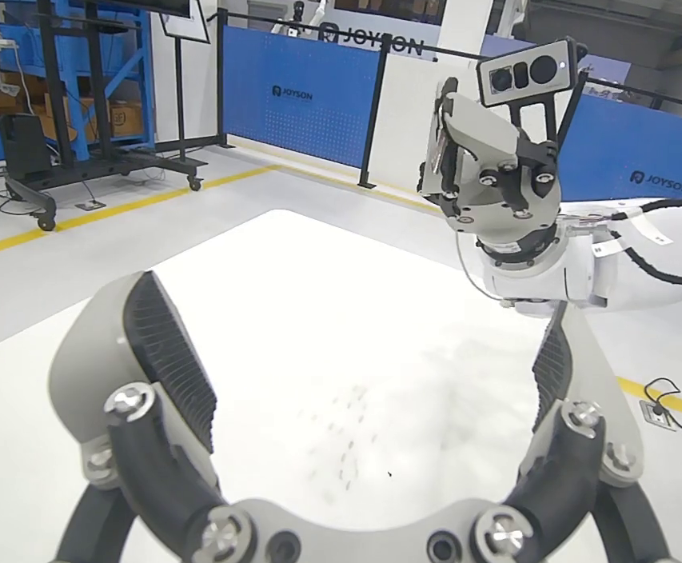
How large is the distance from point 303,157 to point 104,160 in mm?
1698

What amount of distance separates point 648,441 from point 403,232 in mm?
1844

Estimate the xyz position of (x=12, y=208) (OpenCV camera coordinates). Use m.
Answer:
(-1.720, -0.382, 2.056)

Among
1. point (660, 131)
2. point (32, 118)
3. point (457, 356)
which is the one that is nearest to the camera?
point (457, 356)

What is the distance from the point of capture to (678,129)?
2344 millimetres

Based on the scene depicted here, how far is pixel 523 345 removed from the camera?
1.657 ft

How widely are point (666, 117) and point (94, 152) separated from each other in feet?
12.639

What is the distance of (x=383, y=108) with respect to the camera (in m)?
3.139

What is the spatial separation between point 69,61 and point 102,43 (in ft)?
0.850

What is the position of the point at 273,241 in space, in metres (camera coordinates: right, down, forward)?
(-0.108, -0.065, 0.632)

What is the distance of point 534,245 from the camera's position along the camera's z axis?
0.898 feet

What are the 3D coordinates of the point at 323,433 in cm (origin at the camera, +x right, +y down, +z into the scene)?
(-1.5, 13.2, 33.2)

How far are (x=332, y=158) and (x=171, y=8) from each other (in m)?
1.598

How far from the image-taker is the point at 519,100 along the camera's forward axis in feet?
0.903

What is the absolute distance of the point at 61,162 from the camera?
2238 millimetres

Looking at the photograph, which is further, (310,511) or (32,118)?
(32,118)

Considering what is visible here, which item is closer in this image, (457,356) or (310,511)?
(310,511)

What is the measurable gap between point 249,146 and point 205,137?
0.395 meters

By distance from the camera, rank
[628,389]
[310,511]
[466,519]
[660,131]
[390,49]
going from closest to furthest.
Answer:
[466,519], [310,511], [628,389], [660,131], [390,49]

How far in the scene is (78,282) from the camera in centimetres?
160.1

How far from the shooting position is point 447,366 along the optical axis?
1.430 feet

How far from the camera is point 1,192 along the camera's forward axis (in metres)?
2.192

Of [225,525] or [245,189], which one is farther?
[245,189]
